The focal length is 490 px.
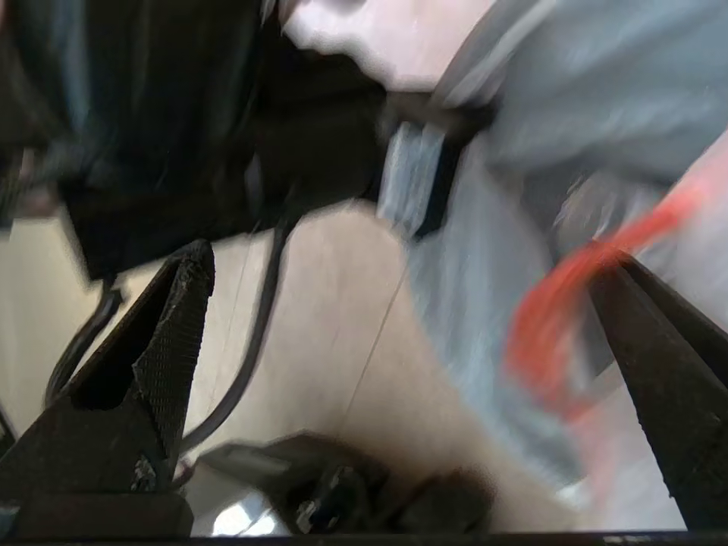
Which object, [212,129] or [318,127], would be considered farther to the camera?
[318,127]

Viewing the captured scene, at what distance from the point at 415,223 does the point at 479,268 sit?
0.146 feet

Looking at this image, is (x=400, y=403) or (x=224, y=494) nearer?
(x=224, y=494)

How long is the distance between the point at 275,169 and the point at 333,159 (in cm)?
2.6

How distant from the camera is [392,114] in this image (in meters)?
0.202

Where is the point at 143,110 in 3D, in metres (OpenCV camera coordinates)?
(-0.059, -0.044, 0.131)

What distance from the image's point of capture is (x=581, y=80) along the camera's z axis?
21.1 cm

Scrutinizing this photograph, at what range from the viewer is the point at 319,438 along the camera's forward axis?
75.8cm

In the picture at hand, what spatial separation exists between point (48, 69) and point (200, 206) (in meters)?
0.060

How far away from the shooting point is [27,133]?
135 mm

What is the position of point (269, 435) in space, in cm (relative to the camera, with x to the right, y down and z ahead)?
(-16.6, 28.4, 85.2)

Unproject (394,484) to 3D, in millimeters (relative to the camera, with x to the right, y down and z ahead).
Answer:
(41, 285, 655)

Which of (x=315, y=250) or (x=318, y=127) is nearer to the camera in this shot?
(x=318, y=127)

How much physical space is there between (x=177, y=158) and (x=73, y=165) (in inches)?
1.11

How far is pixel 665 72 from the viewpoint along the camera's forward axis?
199mm

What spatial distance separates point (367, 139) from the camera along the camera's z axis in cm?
20.2

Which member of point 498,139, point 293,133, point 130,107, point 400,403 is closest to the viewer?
point 130,107

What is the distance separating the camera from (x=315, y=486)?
18.01 inches

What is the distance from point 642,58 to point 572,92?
0.094ft

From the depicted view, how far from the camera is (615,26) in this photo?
0.194 m

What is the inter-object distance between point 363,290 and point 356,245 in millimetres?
62

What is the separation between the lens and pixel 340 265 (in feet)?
2.280

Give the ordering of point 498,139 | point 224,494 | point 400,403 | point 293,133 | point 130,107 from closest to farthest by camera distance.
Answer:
point 130,107
point 293,133
point 498,139
point 224,494
point 400,403
